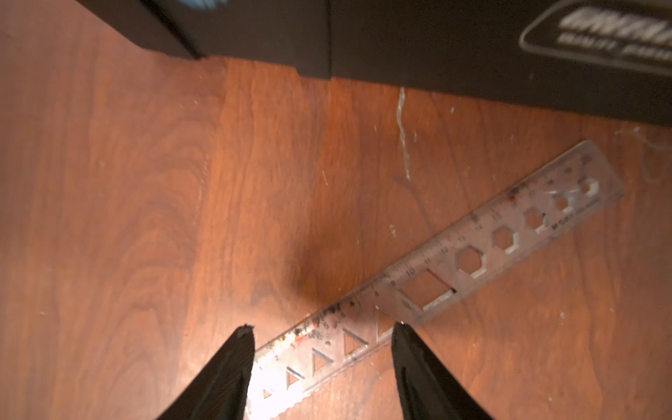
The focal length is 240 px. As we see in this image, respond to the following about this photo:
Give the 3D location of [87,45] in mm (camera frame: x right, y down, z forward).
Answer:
(-131, -83, 129)

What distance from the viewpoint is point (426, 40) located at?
8.0 centimetres

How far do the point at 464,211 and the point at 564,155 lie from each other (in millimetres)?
56

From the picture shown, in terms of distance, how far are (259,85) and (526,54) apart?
112mm

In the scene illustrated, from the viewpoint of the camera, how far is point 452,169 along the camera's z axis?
12.0 centimetres

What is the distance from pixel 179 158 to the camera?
12.5 cm

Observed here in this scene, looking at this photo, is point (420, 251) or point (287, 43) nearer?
point (287, 43)

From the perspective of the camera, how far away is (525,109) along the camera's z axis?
4.66 inches

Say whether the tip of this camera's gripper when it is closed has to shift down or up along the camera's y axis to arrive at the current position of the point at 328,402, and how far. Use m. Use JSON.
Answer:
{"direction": "down", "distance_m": 0.042}

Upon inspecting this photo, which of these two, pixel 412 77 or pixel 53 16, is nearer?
pixel 412 77

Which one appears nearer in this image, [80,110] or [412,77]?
[412,77]

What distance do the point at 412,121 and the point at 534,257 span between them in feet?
0.29

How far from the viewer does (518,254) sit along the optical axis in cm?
11.8

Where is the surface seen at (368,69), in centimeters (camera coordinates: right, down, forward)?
(1.8, -5.6, 10.3)

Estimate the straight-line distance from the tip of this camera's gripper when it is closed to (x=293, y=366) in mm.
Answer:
40

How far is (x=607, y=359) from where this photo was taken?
0.12 meters

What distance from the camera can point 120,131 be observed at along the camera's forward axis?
0.417 ft

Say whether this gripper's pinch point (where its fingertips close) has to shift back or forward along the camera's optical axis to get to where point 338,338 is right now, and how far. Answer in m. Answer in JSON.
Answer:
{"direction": "forward", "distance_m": 0.025}

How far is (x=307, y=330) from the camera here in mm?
121

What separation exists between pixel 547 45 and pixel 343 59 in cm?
6.8

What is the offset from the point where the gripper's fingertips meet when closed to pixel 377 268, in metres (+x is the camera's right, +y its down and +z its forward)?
(0.025, -0.021, 0.025)

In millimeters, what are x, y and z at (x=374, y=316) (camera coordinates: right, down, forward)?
(24, 52, 120)

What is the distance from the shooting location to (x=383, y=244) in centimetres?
12.0

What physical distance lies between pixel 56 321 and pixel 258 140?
141mm

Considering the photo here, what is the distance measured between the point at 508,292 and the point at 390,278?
5.9 centimetres
